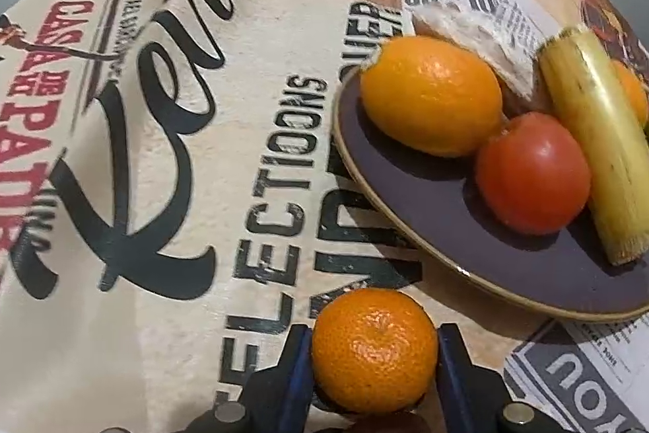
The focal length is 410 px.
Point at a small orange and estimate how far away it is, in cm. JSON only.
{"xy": [374, 351], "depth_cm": 10.0}
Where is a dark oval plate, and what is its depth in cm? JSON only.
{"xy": [560, 274], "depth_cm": 15.6}
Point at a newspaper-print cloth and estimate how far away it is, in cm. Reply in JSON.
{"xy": [98, 223], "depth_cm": 13.4}
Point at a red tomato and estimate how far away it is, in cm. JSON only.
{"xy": [531, 172], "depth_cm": 14.2}
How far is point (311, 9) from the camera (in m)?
0.268
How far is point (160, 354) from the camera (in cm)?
12.0
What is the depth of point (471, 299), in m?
0.151
